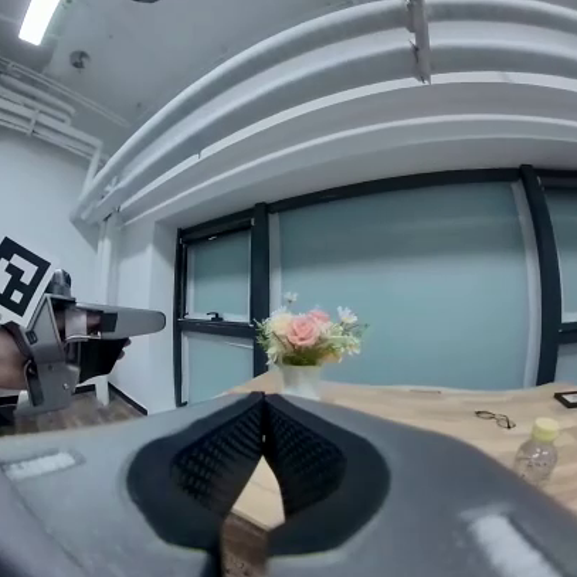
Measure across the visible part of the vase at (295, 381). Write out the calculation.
True size ≈ 6.4 cm
Edges: (282, 381), (319, 382)
Size in the image = √((319 − 282)² + (382 − 381)²) = 37 px
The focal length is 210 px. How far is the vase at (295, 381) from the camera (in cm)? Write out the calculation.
Depth = focal length × true size / size in the image = 210 × 6.4 / 37 = 36.3 cm
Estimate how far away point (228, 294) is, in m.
1.729
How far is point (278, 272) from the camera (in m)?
1.492
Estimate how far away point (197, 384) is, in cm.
187.9
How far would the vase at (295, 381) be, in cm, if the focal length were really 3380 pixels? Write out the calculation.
Depth = focal length × true size / size in the image = 3380 × 6.4 / 37 = 584.6 cm
